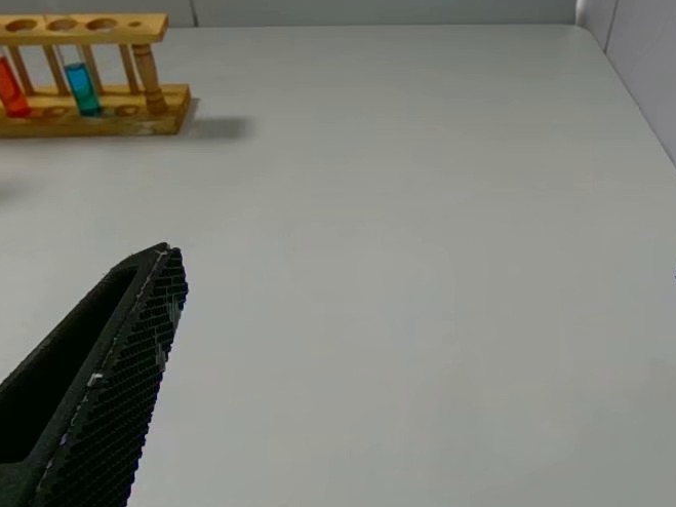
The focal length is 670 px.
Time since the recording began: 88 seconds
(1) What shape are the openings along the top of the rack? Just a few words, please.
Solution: Round holes
(2) What is the distance between pixel (611, 62) and the rack located at (29, 30), measured point to point, in inches? A rough figure will do. Leave out the unit.
Solution: 22
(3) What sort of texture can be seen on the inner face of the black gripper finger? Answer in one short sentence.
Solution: It has a grid of small raised bumps, a bit like tiny bricks.
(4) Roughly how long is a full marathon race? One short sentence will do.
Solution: A marathon is about 42.2 kilometres long.
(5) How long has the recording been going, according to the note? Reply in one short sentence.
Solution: The recording has been going for 88 seconds.
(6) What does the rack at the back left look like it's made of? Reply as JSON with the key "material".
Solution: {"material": "wood"}
